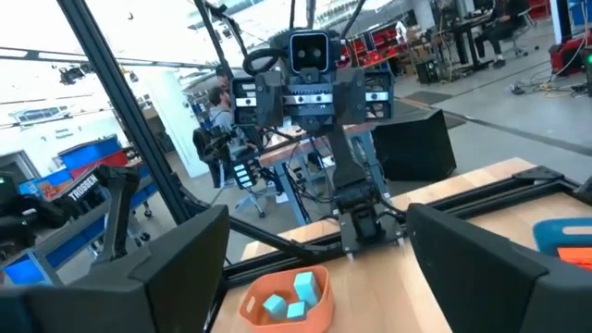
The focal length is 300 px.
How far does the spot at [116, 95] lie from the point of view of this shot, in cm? That's 56.8 centimeters.
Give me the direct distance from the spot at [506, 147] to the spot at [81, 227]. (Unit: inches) About 164.9 inches.
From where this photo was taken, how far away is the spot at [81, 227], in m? Close to 3.139 meters.
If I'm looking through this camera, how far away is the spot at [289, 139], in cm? About 196.7 centimeters.
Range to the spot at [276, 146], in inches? About 78.9 inches from the camera.
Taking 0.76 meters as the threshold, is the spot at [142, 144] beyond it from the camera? No
